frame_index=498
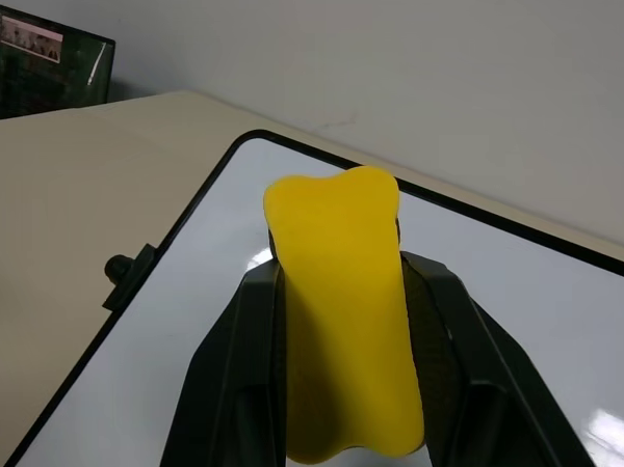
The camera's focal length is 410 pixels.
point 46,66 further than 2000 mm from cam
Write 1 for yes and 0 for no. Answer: 0
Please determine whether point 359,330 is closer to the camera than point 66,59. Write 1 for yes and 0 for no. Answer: 1
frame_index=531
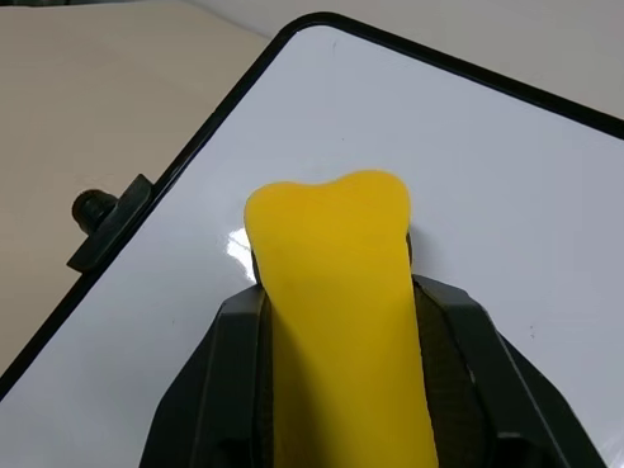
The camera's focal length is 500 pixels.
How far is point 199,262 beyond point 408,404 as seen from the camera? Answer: 37 mm
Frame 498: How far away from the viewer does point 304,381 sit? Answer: 88 mm
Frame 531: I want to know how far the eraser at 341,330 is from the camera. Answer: 93 mm
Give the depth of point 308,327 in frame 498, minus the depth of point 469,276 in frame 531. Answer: -22 mm
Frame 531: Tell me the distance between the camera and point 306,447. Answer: 88 mm
